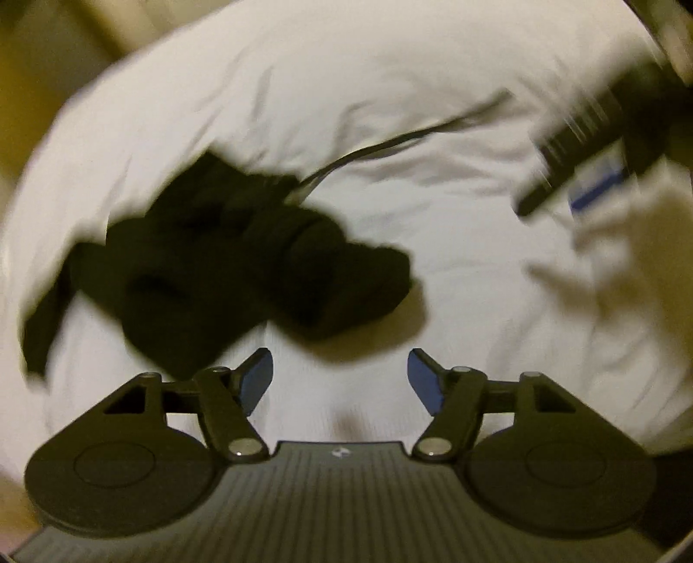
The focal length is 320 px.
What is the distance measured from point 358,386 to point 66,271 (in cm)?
44.8

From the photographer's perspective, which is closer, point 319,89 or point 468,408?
point 468,408

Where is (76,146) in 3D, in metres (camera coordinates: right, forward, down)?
(-0.765, 0.644, -0.391)

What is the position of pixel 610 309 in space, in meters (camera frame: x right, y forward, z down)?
(0.206, 0.180, 0.022)

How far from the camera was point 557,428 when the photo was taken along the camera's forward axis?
0.057 metres

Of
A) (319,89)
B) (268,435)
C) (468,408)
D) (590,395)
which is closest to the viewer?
(468,408)

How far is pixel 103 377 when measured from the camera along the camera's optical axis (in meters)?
0.294

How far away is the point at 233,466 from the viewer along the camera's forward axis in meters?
0.055

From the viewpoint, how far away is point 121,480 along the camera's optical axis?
0.043 meters

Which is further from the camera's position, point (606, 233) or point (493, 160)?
point (493, 160)

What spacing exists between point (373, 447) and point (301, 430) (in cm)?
18.1

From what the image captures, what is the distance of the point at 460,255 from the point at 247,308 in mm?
177

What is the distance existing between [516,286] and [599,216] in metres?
0.105

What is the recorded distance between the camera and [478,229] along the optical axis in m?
0.248

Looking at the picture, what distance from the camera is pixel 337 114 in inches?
13.17

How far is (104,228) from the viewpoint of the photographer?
1.395 feet

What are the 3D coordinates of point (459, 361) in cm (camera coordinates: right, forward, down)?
(8.5, 21.2, 5.7)

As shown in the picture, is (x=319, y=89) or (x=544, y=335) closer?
(x=544, y=335)

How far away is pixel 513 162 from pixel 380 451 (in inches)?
11.55

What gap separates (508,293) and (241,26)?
80.8 centimetres

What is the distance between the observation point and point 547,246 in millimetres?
220

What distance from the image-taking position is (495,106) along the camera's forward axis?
288mm

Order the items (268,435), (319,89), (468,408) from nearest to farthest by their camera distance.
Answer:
(468,408)
(268,435)
(319,89)
